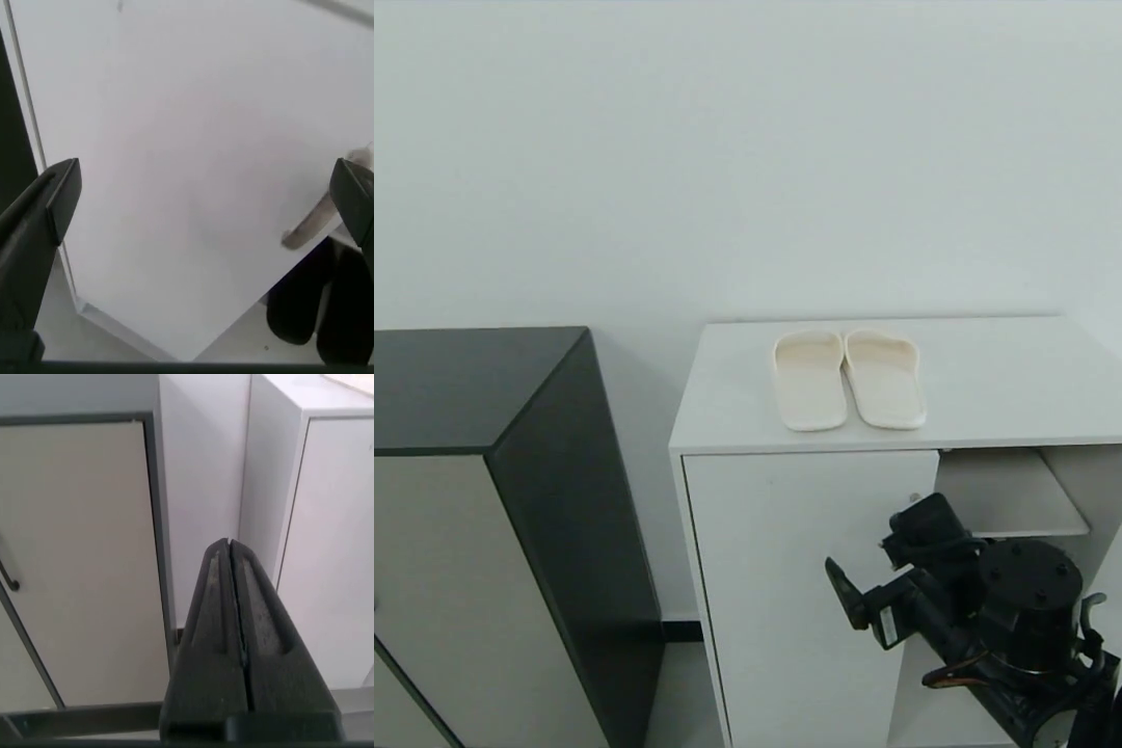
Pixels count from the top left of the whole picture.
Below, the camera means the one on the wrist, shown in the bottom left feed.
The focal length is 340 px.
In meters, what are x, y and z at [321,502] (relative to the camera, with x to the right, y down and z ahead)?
(0.161, -0.070, 0.398)

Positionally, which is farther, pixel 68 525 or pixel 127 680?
pixel 127 680

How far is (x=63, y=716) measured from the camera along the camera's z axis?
75.1cm

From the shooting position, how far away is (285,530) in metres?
0.421

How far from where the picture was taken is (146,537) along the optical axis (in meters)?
0.416

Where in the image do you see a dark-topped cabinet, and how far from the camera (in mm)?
(36,530), 405 mm

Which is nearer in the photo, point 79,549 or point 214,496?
point 79,549

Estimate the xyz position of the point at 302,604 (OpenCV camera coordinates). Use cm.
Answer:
(17.5, 6.5, 50.3)

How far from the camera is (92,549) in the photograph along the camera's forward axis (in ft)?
1.387

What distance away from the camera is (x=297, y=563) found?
17.86 inches

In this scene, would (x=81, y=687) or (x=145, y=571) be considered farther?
(x=81, y=687)

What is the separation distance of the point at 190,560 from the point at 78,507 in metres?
0.395

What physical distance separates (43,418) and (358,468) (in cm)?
33.8

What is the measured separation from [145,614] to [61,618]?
121mm

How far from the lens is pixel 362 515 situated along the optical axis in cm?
41.0

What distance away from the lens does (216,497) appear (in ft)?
2.190

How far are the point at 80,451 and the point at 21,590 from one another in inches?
8.62

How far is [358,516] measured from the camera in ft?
1.348
